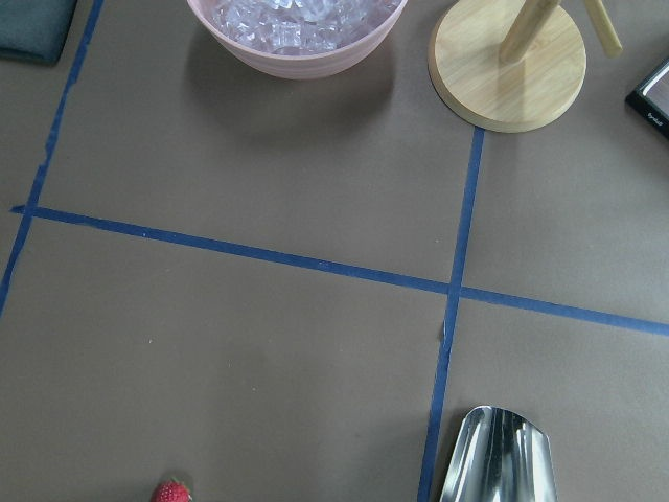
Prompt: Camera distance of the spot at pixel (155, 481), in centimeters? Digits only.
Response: 40.4

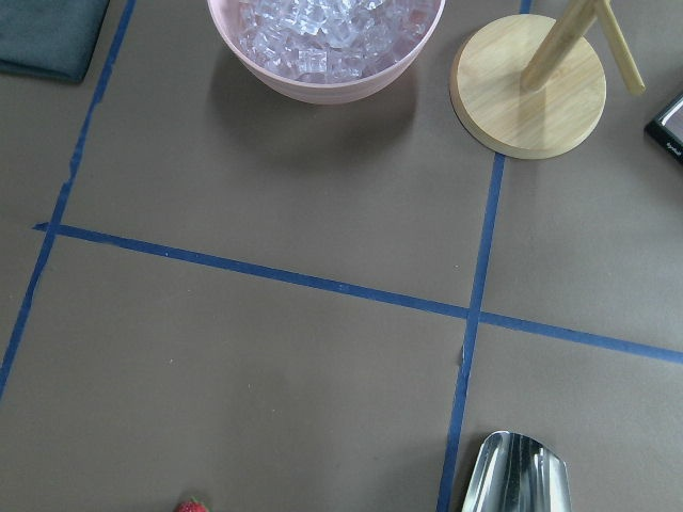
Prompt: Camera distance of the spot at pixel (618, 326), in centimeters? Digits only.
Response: 44.1

